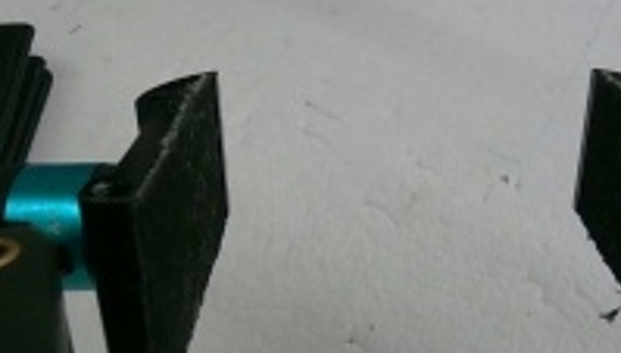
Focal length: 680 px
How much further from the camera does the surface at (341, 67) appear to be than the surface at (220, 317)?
The surface at (341, 67) is farther by 0.049 metres.
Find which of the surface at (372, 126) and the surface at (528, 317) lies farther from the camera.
Probably the surface at (372, 126).
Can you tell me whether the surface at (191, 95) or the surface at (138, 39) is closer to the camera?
The surface at (191, 95) is closer to the camera.
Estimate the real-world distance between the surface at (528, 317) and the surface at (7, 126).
Close to 0.139 metres.
